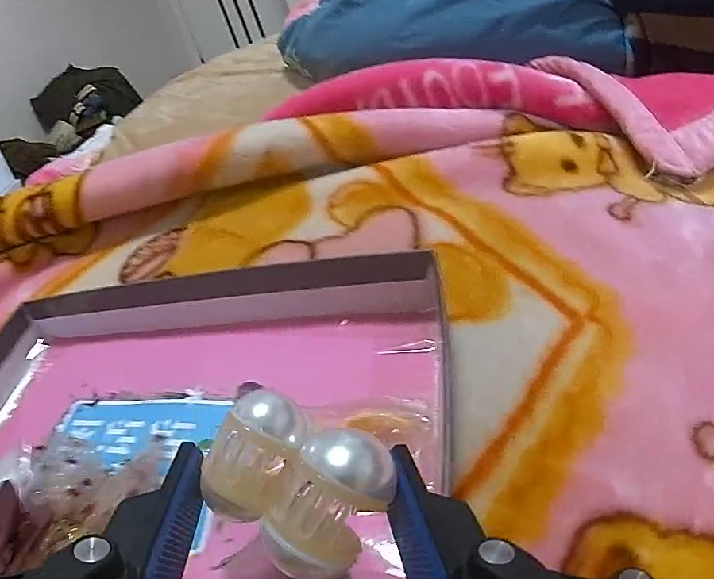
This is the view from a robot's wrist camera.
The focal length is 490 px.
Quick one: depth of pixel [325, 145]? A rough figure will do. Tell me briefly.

Pixel [325, 145] has a depth from the camera of 402 mm.

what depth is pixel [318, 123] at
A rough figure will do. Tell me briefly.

The depth at pixel [318, 123] is 404 mm.

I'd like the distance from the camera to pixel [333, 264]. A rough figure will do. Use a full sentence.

In this image, the depth of pixel [333, 264] is roughly 265 mm.

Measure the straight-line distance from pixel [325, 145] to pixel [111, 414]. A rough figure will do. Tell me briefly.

The distance from pixel [325, 145] to pixel [111, 414] is 273 mm.

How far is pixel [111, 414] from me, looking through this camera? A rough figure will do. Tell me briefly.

Pixel [111, 414] appears at a camera distance of 247 mm.

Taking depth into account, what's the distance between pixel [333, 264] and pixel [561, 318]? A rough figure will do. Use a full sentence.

A straight line from pixel [333, 264] to pixel [561, 318] would be 126 mm long.

